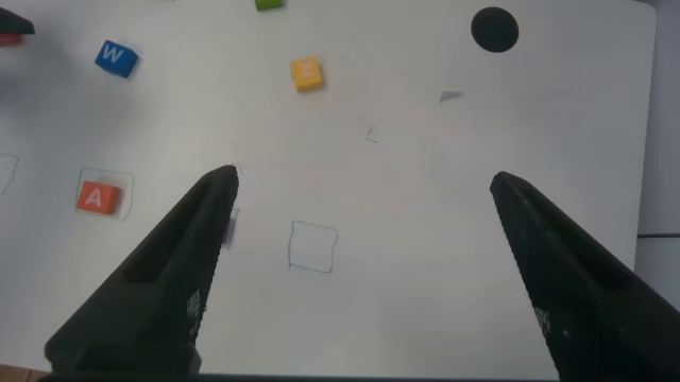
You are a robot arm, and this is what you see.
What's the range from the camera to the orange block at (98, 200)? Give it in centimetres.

Approximately 34.7 centimetres

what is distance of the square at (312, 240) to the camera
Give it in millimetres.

Approximately 371 millimetres

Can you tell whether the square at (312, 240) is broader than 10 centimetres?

No

